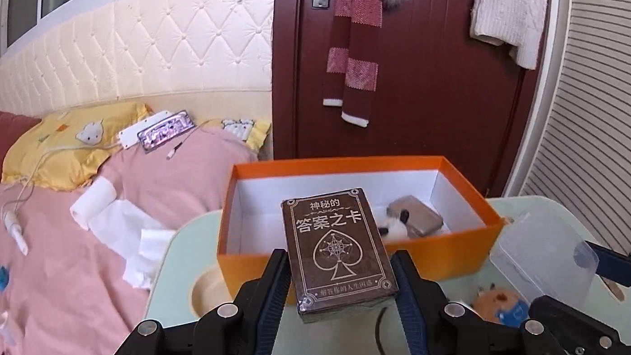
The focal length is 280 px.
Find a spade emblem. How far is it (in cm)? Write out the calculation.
Location: (337, 246)
Edge pixels: (320, 238), (350, 267)
Apparent size = √((350 - 320)² + (267 - 238)²) = 42 px
Actual size ≈ 1.8 cm
Distance = focal length · actual size / apparent size = 280 · 1.8 / 42 = 12.0 cm
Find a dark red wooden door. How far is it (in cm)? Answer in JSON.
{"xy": [430, 55], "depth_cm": 67.1}
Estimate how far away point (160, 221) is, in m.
0.38
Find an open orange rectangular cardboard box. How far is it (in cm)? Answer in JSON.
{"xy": [430, 256], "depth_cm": 21.0}
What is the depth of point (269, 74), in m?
0.68
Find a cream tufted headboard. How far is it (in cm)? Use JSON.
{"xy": [158, 51], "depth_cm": 61.1}
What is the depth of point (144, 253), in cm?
30.1
